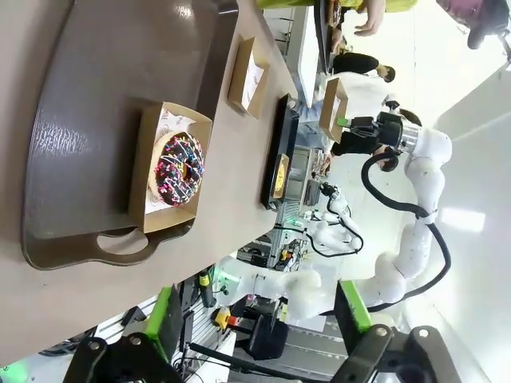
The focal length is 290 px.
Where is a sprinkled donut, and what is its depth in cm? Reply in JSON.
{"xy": [176, 163], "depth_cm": 32.9}
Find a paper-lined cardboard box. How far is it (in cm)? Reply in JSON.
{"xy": [336, 97], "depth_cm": 67.1}
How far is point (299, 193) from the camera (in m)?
2.837
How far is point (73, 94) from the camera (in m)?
0.208
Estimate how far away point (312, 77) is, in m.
1.679
